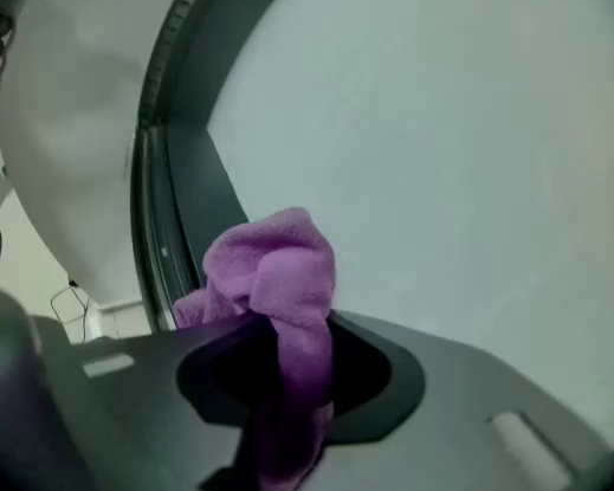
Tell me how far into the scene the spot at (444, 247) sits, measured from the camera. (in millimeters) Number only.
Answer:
70
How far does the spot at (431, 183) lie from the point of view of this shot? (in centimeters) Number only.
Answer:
6.9
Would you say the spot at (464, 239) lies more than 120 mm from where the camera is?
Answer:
no
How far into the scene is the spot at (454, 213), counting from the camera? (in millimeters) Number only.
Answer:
65
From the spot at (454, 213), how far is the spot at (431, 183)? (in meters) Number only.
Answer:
0.017
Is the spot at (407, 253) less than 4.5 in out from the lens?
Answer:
yes
